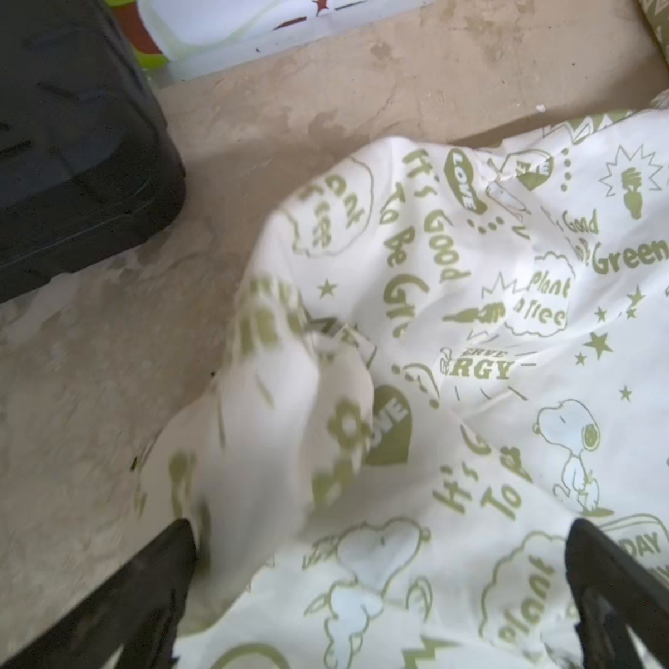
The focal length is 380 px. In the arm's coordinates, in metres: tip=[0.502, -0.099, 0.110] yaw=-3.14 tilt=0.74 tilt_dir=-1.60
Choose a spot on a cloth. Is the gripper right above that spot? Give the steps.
Cloth: pixel (600, 319)
Going straight down, the gripper lands at: (377, 517)
Error right in the image: about 0.120 m
Error up in the image: about 0.081 m
Image right, in the arm's axes = (cos(yaw), sin(yaw)) = (cos(-3.14), sin(-3.14)) = (-1.000, -0.002)
Image up, in the arm's axes = (-sin(yaw), cos(yaw)) = (0.002, -1.000)
Move = error right * image right + error up * image up = 0.120 * (-1.000, -0.002) + 0.081 * (0.002, -1.000) = (-0.120, -0.081) m
Goal = tip + move = (0.502, -0.099) + (-0.120, -0.081) = (0.382, -0.180) m
Distance to move = sqrt((-0.120)^2 + (-0.081)^2) = 0.145 m
Lined up (within 0.02 m)? 0.145 >= 0.02, so no
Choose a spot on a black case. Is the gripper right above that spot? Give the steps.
Black case: pixel (16, 173)
Going straight down, the gripper lands at: (377, 517)
Error right in the image: about -0.141 m
Error up in the image: about 0.117 m
Image right, in the arm's axes = (cos(yaw), sin(yaw)) = (cos(-3.14), sin(-3.14)) = (-1.000, -0.002)
Image up, in the arm's axes = (-sin(yaw), cos(yaw)) = (0.002, -1.000)
Move = error right * image right + error up * image up = -0.141 * (-1.000, -0.002) + 0.117 * (0.002, -1.000) = (0.141, -0.117) m
Goal = tip + move = (0.502, -0.099) + (0.141, -0.117) = (0.643, -0.216) m
Distance to move = sqrt(0.141^2 + (-0.117)^2) = 0.183 m
Lined up (within 0.02 m)? 0.183 >= 0.02, so no
